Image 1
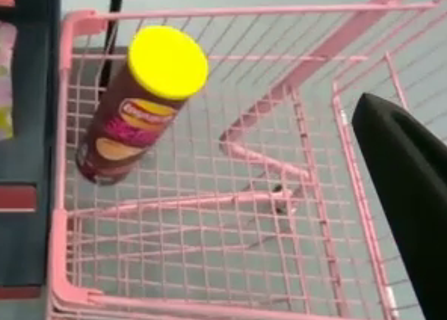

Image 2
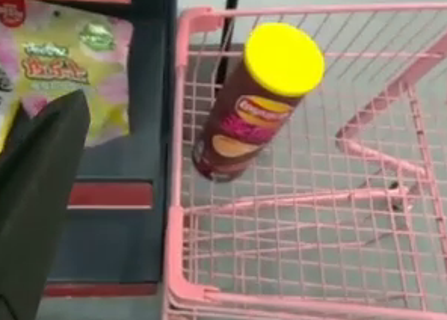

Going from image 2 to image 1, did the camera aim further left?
No.

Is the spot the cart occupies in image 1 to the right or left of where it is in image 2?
Left.

